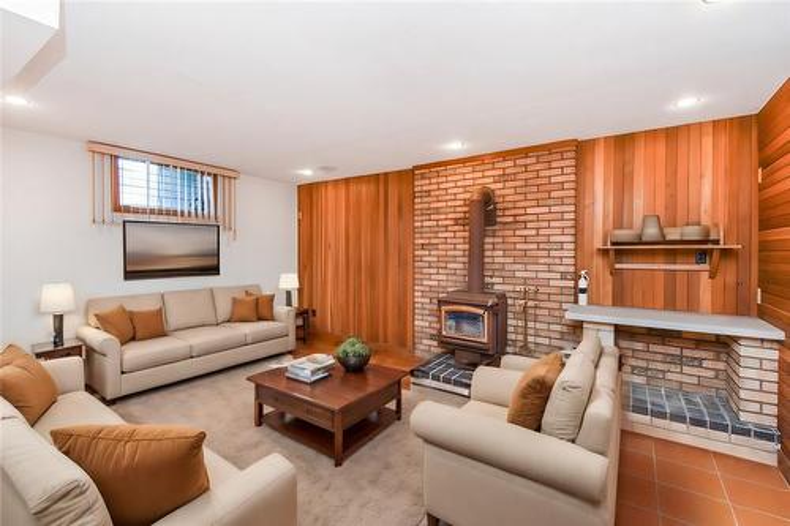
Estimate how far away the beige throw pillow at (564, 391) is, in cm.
161.2
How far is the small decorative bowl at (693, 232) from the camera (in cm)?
299.2
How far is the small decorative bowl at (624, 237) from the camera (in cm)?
327.7
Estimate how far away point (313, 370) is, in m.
2.887
